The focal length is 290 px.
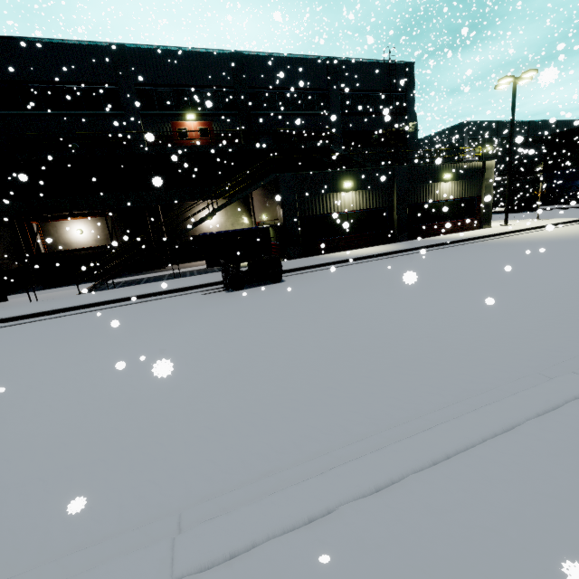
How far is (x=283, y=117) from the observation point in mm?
23828

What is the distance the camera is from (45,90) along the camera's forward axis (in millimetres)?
18750

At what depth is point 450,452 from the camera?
9.24 ft

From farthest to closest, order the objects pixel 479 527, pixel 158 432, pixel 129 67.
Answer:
1. pixel 129 67
2. pixel 158 432
3. pixel 479 527

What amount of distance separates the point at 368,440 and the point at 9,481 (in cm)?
433

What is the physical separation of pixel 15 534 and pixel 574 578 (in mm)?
4446

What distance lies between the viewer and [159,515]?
9.35 ft

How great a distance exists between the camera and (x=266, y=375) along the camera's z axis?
5168 mm

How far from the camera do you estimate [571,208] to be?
34031mm

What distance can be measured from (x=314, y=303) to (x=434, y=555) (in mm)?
7245

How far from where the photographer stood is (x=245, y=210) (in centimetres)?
2422

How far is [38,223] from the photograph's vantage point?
19.7 meters

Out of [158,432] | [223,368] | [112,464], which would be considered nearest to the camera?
[112,464]

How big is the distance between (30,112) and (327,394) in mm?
25795

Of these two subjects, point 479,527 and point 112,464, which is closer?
point 479,527

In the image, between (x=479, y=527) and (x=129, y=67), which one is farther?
(x=129, y=67)

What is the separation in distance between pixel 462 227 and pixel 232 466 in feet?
79.3

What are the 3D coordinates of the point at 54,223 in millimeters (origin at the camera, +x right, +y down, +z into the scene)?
(-16307, -4619, 20109)

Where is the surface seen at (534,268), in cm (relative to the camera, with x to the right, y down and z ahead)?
(869, -76, 1028)

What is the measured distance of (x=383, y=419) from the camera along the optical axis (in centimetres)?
378

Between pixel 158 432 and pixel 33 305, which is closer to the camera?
pixel 158 432

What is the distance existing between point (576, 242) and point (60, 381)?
20557 mm

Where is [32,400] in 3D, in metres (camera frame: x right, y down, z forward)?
(-4.71, 2.03, 5.29)
